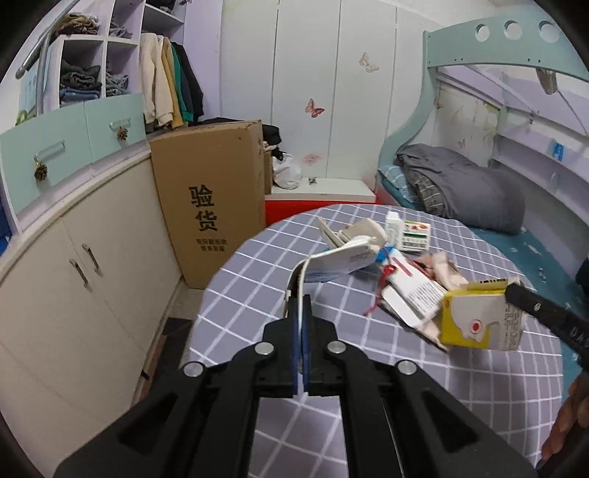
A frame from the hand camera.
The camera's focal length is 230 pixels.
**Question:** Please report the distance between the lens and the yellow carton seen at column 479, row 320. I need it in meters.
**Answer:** Roughly 0.143 meters from the viewpoint.

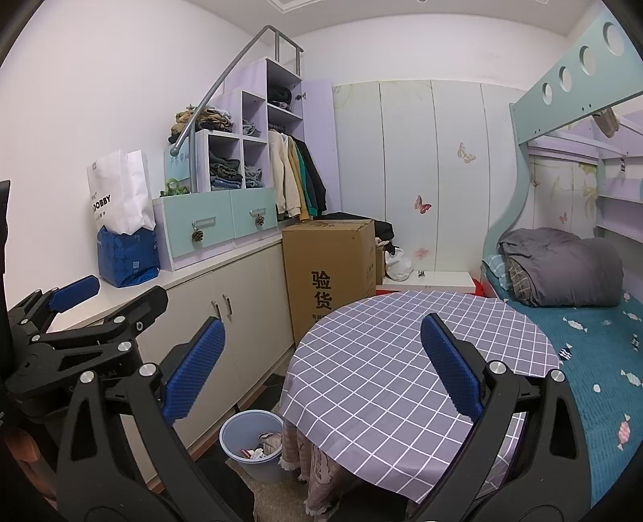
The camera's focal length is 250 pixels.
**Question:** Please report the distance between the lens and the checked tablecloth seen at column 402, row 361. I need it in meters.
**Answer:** Roughly 0.407 meters from the viewpoint.

